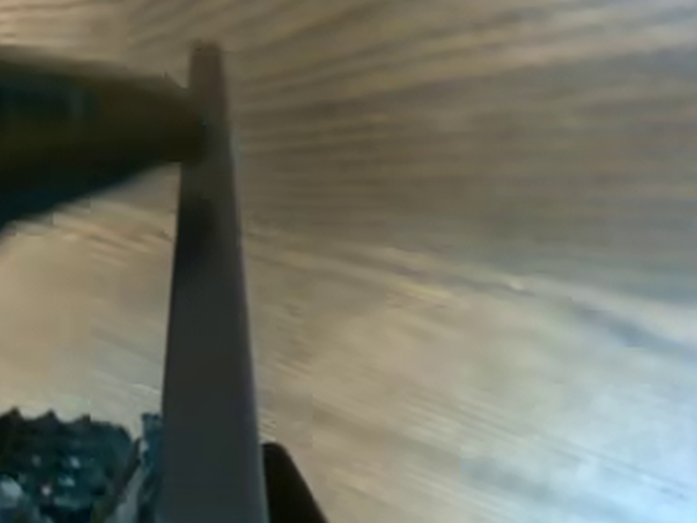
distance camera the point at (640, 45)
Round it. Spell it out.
twenty-three centimetres
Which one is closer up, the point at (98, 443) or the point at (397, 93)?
the point at (98, 443)
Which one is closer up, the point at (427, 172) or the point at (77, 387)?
the point at (427, 172)
